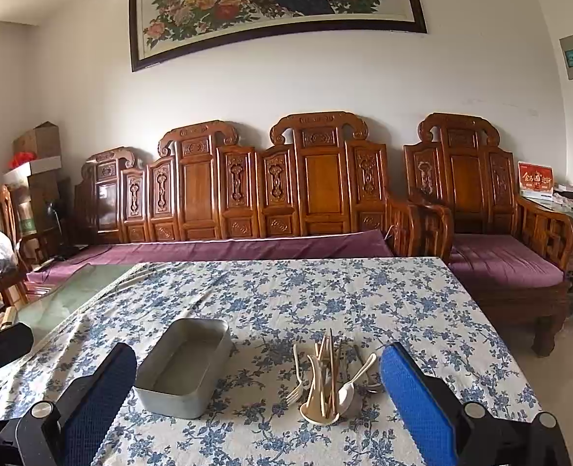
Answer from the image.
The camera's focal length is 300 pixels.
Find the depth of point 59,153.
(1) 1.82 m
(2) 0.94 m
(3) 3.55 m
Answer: (1) 1.82 m
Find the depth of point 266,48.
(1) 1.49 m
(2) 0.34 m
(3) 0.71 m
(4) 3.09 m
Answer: (1) 1.49 m
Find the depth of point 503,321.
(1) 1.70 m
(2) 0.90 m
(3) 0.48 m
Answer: (2) 0.90 m
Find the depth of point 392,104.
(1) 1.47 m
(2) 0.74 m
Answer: (1) 1.47 m
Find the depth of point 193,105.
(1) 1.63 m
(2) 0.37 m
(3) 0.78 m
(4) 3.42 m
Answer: (1) 1.63 m
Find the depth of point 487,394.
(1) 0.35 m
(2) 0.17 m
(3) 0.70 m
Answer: (1) 0.35 m
